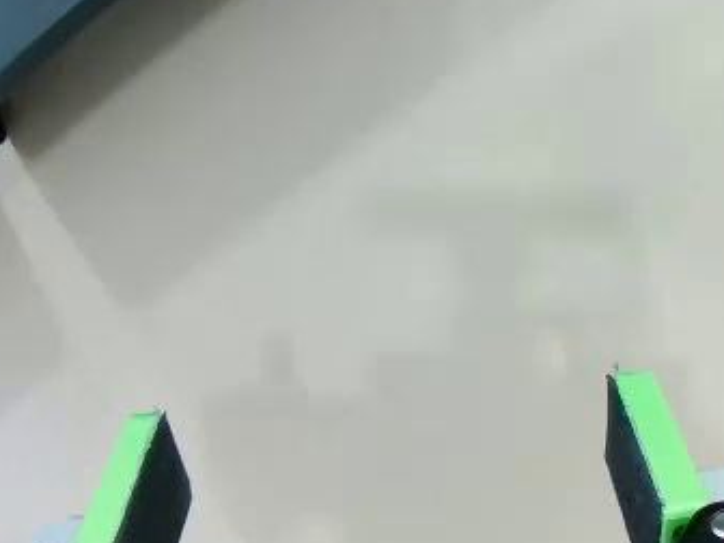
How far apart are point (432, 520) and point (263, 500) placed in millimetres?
57

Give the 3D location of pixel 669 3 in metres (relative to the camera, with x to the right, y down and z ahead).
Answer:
(0.102, -0.087, 0.234)

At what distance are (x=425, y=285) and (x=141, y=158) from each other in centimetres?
10.8

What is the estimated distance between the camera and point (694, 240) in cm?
23.3

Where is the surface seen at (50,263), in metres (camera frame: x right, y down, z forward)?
(-0.113, -0.001, 0.270)

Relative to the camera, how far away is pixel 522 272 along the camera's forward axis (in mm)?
243

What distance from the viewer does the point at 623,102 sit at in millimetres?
237

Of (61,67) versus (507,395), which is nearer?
(507,395)

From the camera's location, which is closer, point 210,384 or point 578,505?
point 578,505

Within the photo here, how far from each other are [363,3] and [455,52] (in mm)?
36

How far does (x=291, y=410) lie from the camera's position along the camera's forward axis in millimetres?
255

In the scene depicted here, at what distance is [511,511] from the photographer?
0.243 metres

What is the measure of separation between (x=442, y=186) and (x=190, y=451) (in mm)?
124

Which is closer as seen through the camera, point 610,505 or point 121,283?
point 610,505

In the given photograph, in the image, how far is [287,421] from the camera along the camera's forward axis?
25.6 cm

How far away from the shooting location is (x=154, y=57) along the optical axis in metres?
0.263

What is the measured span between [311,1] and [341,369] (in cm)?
12.4

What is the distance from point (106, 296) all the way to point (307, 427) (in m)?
0.084

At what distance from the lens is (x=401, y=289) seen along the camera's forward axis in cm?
24.9

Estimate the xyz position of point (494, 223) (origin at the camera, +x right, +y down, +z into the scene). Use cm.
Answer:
(4.2, -1.5, 24.4)

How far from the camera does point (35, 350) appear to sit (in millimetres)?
272
